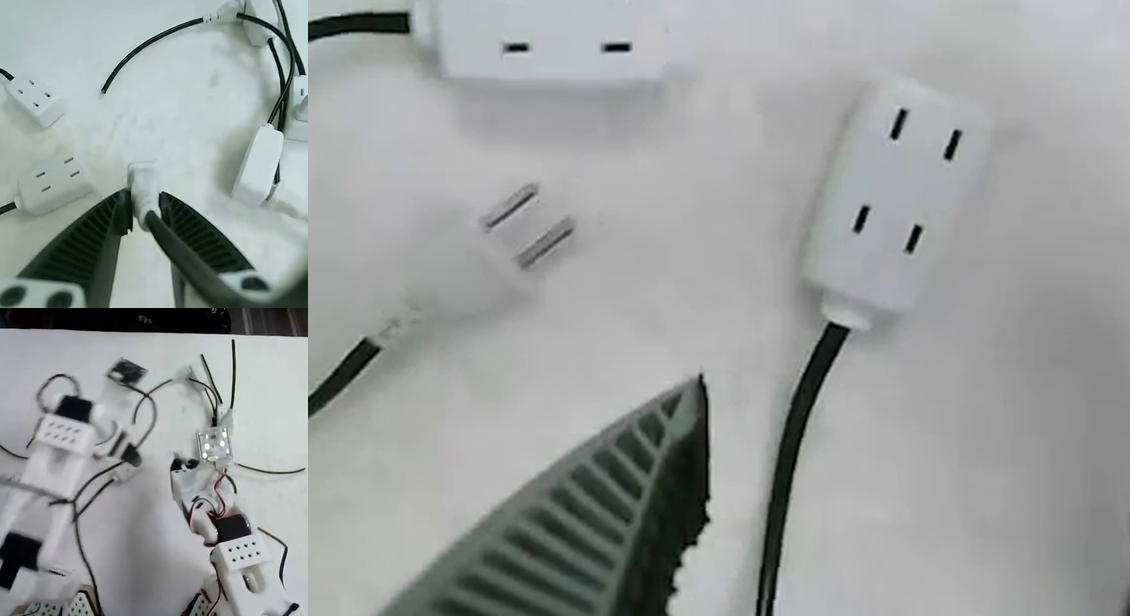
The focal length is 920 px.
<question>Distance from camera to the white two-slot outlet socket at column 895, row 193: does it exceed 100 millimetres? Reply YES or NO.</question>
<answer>YES</answer>
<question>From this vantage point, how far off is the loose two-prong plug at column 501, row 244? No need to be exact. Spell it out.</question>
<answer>one hundred ninety-nine millimetres</answer>
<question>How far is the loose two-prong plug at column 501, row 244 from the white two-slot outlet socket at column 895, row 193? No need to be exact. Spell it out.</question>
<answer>eighty-five millimetres</answer>
